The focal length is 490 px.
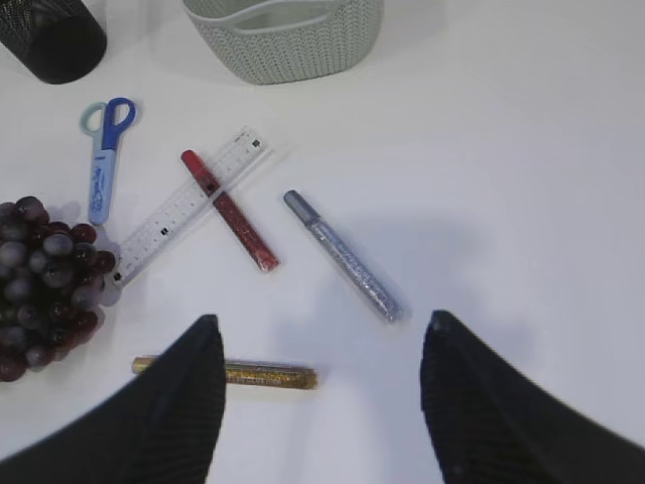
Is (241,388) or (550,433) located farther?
(241,388)

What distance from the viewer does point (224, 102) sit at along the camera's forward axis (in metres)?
0.439

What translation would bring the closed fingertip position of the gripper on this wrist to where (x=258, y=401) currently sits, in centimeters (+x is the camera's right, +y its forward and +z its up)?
(-4.4, 21.5, -9.6)

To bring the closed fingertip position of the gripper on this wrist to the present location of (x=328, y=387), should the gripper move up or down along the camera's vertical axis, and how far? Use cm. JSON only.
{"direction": "down", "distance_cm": 8.5}

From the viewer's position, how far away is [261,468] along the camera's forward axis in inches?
12.61

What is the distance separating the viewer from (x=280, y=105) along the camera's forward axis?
0.429m

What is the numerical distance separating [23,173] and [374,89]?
31.7 cm

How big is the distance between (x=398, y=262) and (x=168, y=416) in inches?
11.36

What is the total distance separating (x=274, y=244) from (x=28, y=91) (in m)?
0.302

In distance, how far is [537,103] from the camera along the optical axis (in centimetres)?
39.0

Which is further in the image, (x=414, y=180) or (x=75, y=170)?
(x=75, y=170)

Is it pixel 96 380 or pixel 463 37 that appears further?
pixel 463 37

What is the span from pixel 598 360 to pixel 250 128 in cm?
30.9

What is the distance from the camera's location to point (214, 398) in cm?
10.8

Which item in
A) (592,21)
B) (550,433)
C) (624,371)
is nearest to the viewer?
(550,433)

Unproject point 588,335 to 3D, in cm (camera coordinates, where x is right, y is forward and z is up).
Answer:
(16.9, 32.1, -7.2)

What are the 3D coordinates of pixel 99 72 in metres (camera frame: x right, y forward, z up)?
(-0.215, 0.476, 0.144)

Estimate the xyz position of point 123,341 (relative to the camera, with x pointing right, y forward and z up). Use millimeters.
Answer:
(-148, 367, -87)

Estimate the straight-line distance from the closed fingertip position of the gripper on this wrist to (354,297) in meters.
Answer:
0.234

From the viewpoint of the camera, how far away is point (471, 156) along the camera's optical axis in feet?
1.252

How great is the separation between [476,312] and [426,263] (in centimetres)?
4.7

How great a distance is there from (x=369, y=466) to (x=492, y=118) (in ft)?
0.881

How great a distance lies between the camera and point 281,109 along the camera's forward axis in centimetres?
42.7

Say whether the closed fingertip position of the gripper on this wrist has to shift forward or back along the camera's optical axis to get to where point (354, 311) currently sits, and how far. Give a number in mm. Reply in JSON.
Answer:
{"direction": "forward", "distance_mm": 228}

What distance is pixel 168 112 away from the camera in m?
0.444

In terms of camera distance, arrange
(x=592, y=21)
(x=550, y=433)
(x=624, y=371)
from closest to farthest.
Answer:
(x=550, y=433), (x=624, y=371), (x=592, y=21)

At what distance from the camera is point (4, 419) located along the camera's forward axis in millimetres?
357
